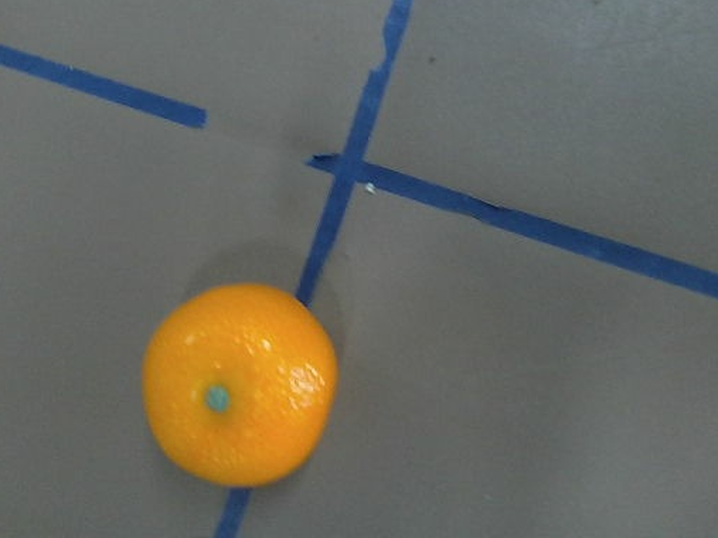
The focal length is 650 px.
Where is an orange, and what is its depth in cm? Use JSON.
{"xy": [241, 361], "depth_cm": 23.8}
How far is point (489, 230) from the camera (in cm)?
28.2
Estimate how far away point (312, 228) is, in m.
0.293
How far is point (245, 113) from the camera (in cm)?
30.3
